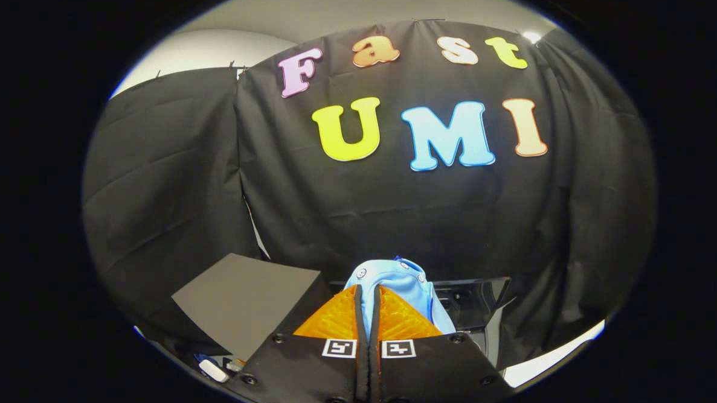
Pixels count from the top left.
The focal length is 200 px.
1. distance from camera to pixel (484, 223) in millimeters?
713 millimeters
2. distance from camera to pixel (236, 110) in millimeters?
868 millimeters
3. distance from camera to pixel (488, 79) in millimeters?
526 millimeters
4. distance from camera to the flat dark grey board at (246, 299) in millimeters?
334 millimeters
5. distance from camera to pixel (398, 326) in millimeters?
81 millimeters
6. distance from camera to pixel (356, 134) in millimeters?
812 millimeters
